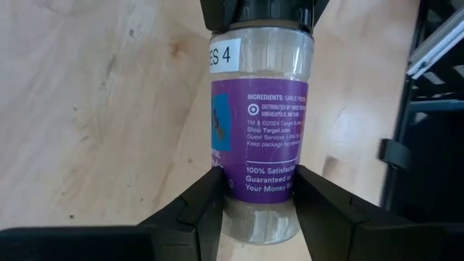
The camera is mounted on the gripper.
### does the cap fall within 2 inches of gripper tips
no

### How far is the fingertip position from the bottle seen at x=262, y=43? (in inches)
approx. 2.3 inches

